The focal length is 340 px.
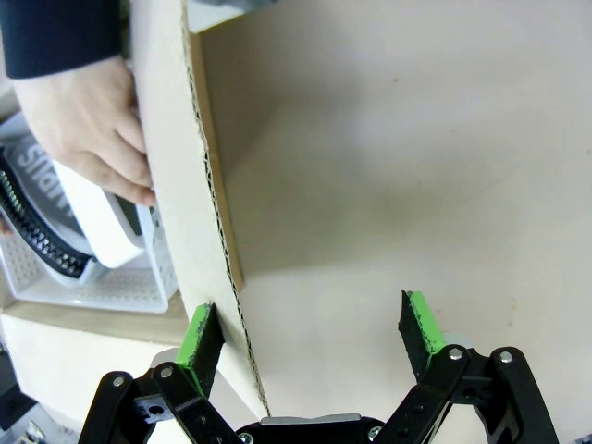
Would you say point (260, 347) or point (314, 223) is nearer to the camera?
point (314, 223)

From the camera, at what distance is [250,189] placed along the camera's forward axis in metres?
0.301

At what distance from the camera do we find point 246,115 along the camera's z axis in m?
0.283

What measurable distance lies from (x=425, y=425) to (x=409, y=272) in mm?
233

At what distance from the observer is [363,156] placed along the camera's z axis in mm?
270

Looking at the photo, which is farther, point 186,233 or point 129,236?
point 129,236

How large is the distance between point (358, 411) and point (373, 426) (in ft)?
1.061

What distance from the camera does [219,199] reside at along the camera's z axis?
0.304 metres

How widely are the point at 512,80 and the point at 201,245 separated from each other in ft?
0.882

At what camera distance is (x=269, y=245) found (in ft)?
1.025

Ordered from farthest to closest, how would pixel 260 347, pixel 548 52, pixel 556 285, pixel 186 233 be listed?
pixel 260 347, pixel 556 285, pixel 548 52, pixel 186 233

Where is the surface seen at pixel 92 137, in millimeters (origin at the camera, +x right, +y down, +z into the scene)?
(-129, -58, 181)

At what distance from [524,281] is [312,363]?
0.232 metres

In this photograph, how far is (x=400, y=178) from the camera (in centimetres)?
26.8

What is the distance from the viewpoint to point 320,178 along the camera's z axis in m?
0.284

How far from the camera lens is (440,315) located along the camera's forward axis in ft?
0.957

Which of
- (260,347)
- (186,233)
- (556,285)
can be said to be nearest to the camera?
(186,233)

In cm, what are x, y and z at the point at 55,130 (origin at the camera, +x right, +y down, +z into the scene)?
(-15.1, -6.2, 16.7)

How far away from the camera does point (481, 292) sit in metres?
0.276

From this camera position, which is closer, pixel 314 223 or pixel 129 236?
pixel 129 236

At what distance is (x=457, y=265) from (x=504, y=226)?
56mm

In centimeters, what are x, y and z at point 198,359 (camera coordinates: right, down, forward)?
(-3.4, 4.5, 10.7)
